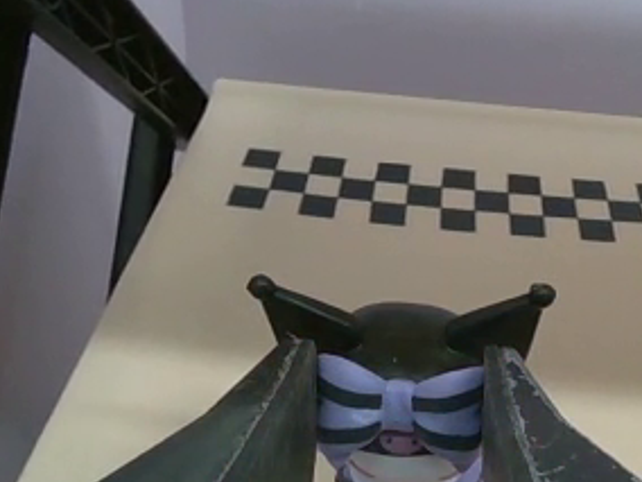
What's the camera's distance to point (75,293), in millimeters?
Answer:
Looks like 381 mm.
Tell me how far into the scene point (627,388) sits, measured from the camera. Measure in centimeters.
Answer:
Point (627,388) sits about 24.0 cm away.
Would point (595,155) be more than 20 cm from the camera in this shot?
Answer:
Yep.
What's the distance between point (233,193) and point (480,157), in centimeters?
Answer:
Looks like 9.4 cm.
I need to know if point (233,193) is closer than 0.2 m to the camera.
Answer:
Nope.
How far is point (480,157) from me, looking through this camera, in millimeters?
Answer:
334 mm, roughly.
